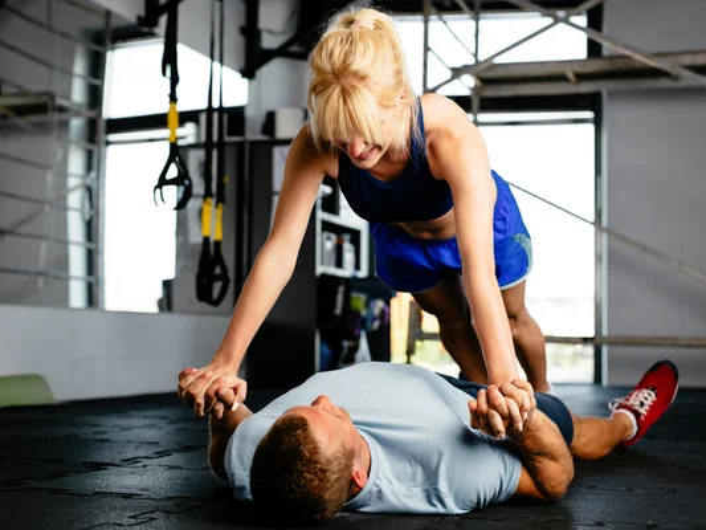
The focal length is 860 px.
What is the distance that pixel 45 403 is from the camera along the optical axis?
4.08 meters

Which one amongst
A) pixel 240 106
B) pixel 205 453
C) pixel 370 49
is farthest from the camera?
pixel 240 106

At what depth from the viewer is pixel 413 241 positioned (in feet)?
7.44

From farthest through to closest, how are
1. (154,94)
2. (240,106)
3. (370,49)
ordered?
(240,106)
(154,94)
(370,49)

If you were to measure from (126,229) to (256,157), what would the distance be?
1.34 m

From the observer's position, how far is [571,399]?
16.0 ft

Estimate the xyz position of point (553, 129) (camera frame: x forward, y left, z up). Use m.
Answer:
(6.48, -1.51, 1.03)

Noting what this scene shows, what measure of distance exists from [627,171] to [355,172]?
4.98 meters

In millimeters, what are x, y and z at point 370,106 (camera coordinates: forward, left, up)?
(1463, -29, 270)

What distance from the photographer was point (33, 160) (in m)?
4.22

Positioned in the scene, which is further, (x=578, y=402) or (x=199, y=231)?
(x=199, y=231)

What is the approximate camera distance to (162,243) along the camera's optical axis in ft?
17.3

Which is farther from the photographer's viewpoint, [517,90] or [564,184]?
[564,184]

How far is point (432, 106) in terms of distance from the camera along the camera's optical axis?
5.75 ft

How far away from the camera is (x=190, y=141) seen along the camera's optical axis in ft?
19.0

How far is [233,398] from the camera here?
149 centimetres

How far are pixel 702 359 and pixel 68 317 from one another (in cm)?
438

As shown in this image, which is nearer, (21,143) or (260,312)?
(260,312)

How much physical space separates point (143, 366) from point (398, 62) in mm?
3797

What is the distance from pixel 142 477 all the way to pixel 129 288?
9.66ft

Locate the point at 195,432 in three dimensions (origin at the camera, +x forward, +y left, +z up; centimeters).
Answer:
(313, 58, -61)

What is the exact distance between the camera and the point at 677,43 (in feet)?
20.9

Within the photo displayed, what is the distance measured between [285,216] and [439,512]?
661mm
